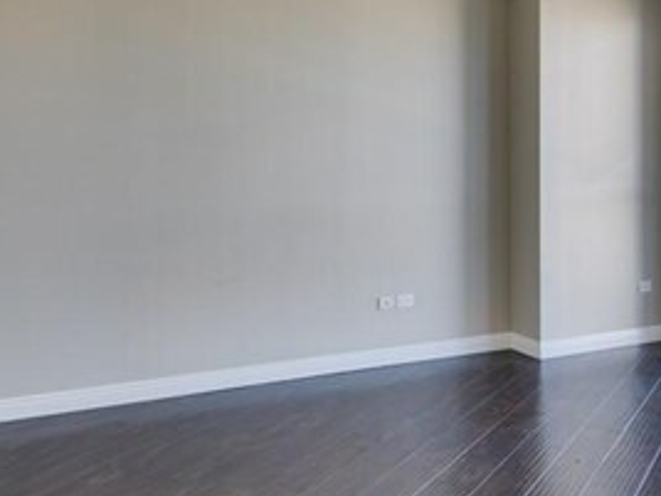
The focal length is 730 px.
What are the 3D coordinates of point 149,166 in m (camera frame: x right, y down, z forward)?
(-1.03, -0.47, 4.07)

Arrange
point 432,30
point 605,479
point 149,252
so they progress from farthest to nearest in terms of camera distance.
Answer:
point 432,30 > point 149,252 > point 605,479

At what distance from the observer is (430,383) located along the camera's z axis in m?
4.64

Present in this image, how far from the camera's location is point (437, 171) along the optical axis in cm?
502

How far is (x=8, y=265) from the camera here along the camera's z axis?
378 cm

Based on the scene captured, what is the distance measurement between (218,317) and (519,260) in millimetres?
2195

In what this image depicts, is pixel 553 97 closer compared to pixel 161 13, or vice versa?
pixel 161 13

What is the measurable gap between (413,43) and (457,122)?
2.09 feet

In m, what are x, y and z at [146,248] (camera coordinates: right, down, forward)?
(-1.04, -0.01, 4.12)

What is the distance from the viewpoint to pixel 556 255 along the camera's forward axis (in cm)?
516

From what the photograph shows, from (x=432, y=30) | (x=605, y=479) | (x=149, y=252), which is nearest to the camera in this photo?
(x=605, y=479)

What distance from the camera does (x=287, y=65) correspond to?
4.40 meters

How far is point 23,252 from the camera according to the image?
150 inches

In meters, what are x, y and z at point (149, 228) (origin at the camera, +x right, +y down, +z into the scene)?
(-1.03, -0.12, 4.12)

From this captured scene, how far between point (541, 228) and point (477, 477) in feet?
7.09

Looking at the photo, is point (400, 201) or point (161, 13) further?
point (400, 201)

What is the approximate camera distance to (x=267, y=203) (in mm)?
4460

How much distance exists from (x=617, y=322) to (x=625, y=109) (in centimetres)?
153

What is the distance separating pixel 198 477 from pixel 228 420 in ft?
2.13

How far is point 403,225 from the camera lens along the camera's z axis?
4957 mm

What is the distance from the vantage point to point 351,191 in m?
4.74

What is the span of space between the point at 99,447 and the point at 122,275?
926 mm
